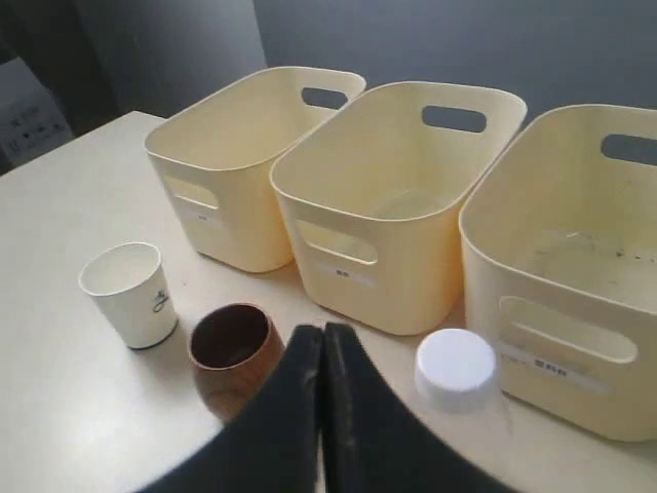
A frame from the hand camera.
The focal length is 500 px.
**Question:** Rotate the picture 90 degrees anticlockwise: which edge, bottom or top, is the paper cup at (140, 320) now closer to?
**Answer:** bottom

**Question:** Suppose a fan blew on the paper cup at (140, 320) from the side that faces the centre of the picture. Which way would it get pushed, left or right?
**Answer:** left

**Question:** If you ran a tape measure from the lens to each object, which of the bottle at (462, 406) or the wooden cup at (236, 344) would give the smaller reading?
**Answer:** the bottle

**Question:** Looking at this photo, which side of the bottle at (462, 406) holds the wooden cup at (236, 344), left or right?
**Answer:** left

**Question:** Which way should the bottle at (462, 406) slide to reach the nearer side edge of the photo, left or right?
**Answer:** right

